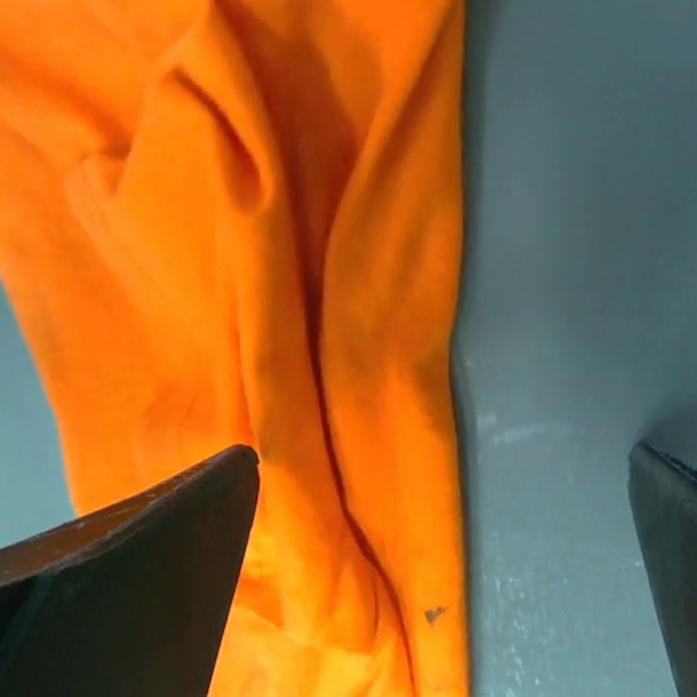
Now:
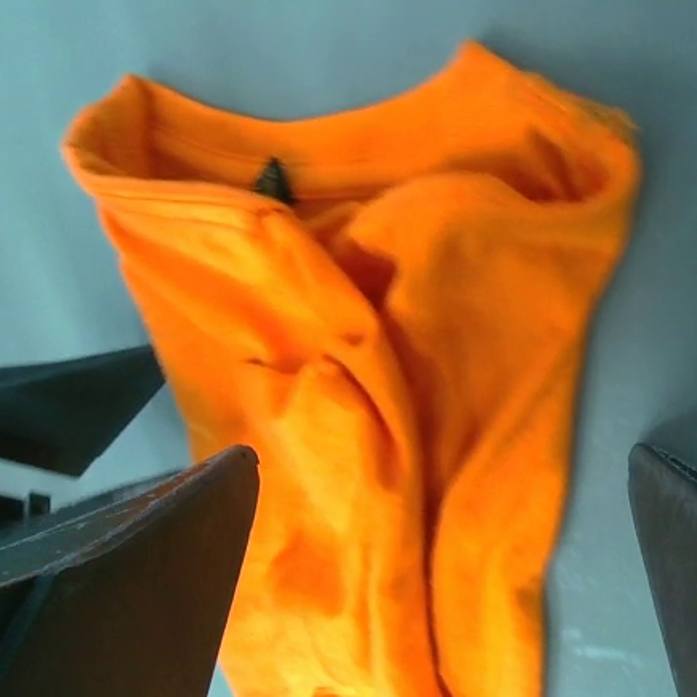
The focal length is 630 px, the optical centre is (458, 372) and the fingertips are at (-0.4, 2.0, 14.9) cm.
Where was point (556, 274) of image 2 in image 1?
out of view
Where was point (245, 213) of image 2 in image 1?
out of view
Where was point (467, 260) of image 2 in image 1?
out of view
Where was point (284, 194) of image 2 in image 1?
out of view
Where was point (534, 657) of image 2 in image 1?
[450, 454]
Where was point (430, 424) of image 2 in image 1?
[291, 138]
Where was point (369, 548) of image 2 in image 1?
[238, 323]
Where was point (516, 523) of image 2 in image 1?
[411, 279]
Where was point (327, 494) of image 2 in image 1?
[182, 275]
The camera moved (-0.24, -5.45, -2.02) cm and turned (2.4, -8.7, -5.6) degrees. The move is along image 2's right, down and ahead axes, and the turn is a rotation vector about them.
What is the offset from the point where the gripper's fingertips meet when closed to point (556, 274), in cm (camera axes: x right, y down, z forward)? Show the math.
Match in image 1: out of view, so can't triangulate
Depth by eye ≈ 13.3 cm
Right of the camera = (x - centre x) × depth / focal length = (556 - 458) × 13.3 / 630 = 2.1 cm
Down from the camera = (y - centre y) × depth / focal length = (274 - 372) × 13.3 / 630 = -2.1 cm
From the fingertips = (right, down, depth) - fingertips = (2.1, -2.1, 13.3) - (-0.4, 2.0, 14.9) = (2.5, -4.1, -1.6) cm
Between the fingers? no
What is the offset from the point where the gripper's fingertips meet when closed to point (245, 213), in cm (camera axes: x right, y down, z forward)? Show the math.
Match in image 1: out of view, so can't triangulate
Depth by eye ≈ 15.7 cm
Right of the camera = (x - centre x) × depth / focal length = (245 - 458) × 15.7 / 630 = -5.3 cm
Down from the camera = (y - centre y) × depth / focal length = (213 - 372) × 15.7 / 630 = -4.0 cm
From the fingertips = (right, down, depth) - fingertips = (-5.3, -4.0, 15.7) - (-0.4, 2.0, 14.9) = (-4.9, -6.0, 0.8) cm
Between the fingers? no
